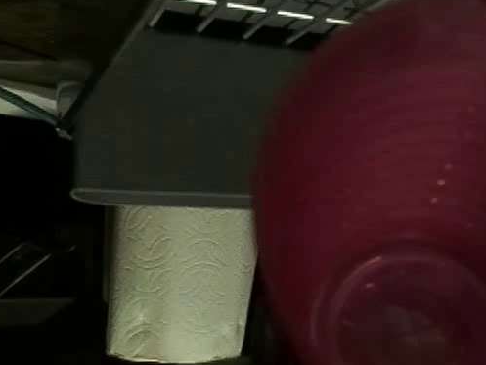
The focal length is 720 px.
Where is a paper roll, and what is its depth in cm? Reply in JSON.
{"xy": [182, 249], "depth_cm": 63.2}
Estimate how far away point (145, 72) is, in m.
0.449
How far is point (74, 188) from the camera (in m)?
0.421
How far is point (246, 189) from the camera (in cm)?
47.1
